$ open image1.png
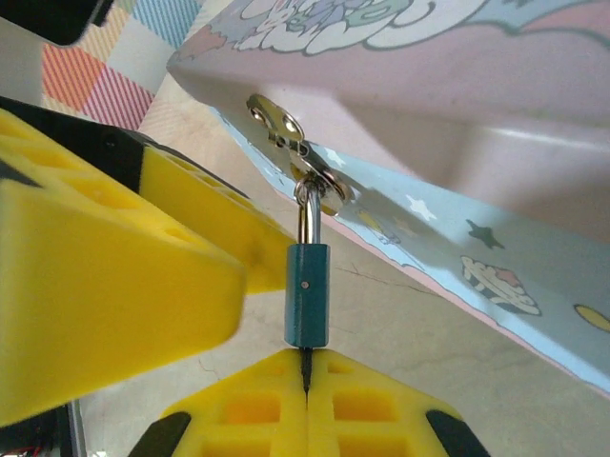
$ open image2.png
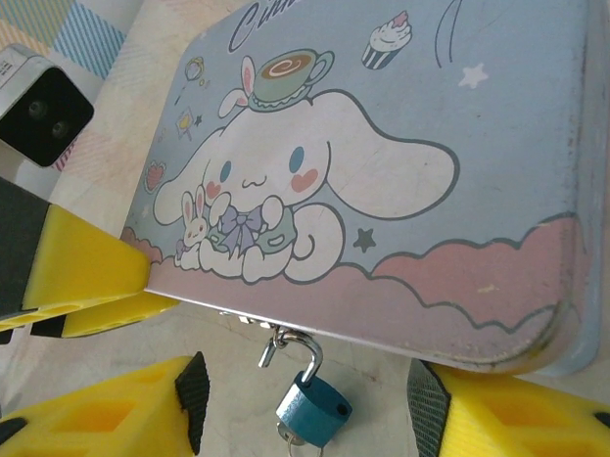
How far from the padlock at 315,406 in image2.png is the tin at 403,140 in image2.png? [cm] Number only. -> 10.6
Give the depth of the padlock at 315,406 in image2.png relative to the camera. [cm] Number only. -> 14.4
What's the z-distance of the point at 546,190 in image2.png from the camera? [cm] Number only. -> 6.4
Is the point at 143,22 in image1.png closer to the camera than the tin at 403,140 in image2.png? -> No
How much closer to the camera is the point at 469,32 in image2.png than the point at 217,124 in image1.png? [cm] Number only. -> 29.2
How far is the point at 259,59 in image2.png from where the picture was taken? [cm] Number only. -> 14.1
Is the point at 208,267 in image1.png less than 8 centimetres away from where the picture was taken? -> Yes
